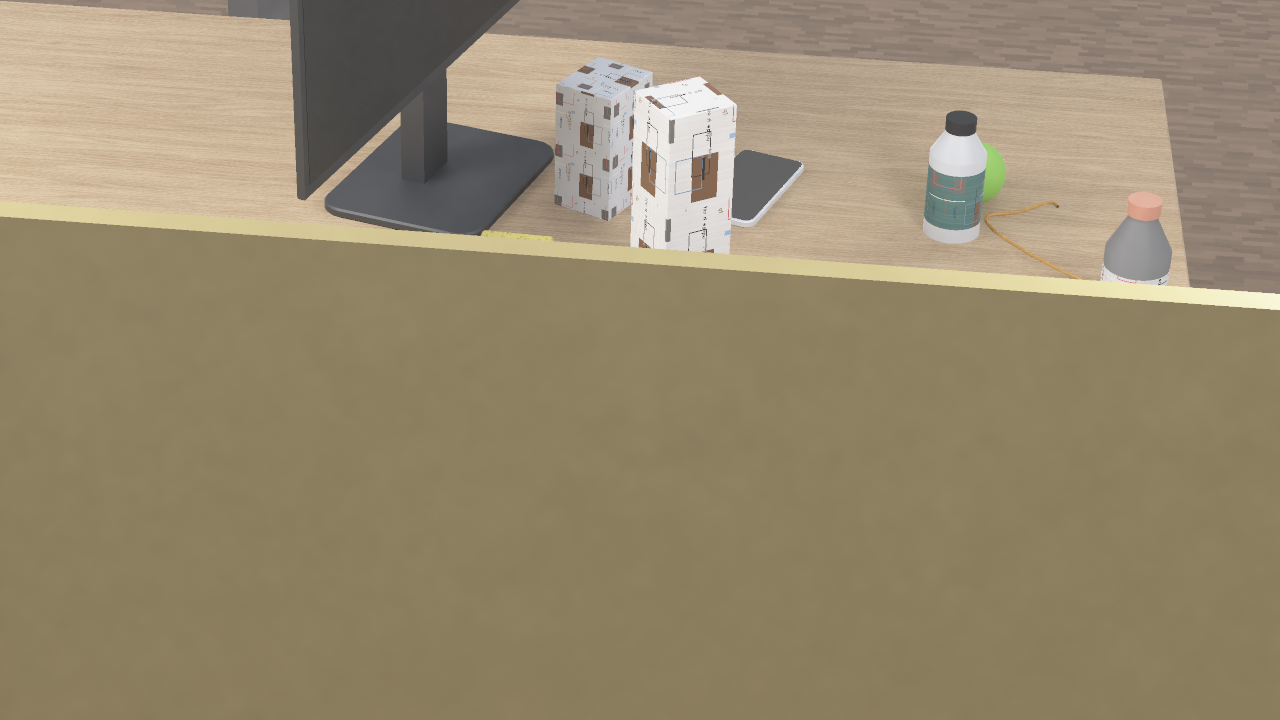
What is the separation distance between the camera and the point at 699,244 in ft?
8.317

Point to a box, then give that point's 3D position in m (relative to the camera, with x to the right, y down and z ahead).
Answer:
(596, 137), at (-0.042, -0.215, 2.701)

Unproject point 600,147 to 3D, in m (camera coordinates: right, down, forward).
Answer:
(-0.038, -0.206, 2.703)

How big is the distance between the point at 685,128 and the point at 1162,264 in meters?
0.439

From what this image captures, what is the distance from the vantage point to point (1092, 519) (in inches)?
70.45

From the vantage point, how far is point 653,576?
1847 mm

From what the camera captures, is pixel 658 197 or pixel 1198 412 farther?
pixel 658 197

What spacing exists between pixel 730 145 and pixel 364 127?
0.348 metres

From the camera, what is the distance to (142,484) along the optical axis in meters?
1.851

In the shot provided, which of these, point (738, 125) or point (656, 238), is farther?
point (738, 125)

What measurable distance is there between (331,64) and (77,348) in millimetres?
739

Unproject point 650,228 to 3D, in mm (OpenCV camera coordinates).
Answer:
(10, -120, 2536)

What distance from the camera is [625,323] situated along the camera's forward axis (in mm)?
1750

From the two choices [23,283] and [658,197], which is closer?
[23,283]

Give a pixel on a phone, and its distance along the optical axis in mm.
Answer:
(759,184), 2798 mm

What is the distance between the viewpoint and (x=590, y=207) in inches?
108.00

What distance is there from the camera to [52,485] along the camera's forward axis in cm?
185.9

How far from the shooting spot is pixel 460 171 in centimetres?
280.0

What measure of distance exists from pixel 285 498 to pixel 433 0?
0.937m
